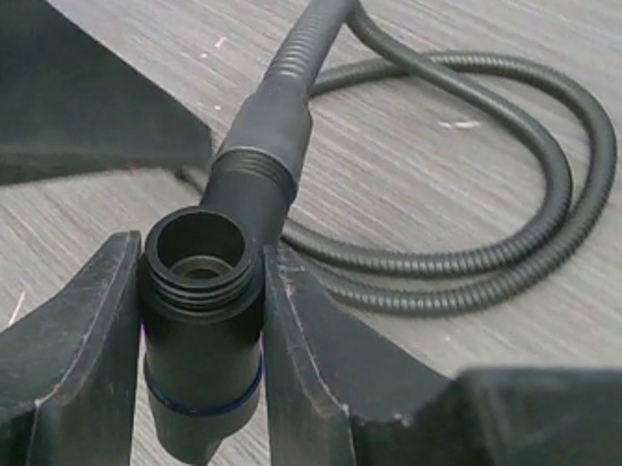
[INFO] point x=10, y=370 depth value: 3.1 in
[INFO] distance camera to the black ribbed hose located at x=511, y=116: 17.5 in
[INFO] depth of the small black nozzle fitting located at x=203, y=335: 5.0 in
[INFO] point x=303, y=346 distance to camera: 3.6 in
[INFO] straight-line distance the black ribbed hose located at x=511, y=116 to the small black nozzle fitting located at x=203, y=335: 14.0 in
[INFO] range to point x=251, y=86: 19.5 in
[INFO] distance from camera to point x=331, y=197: 17.2 in
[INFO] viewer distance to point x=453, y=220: 16.6 in
